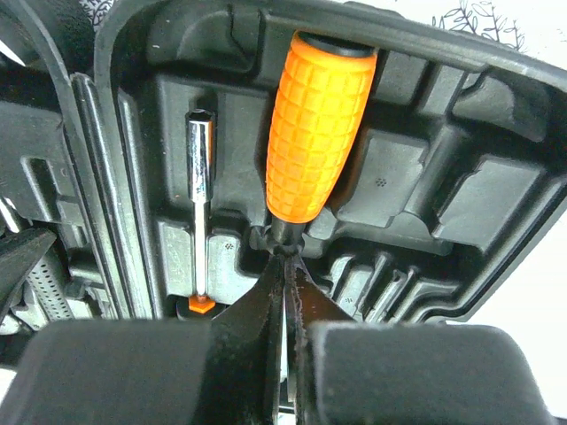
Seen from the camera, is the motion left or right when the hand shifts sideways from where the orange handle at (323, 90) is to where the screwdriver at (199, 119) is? left
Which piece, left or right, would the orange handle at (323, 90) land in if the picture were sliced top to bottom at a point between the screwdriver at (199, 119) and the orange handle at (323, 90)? right
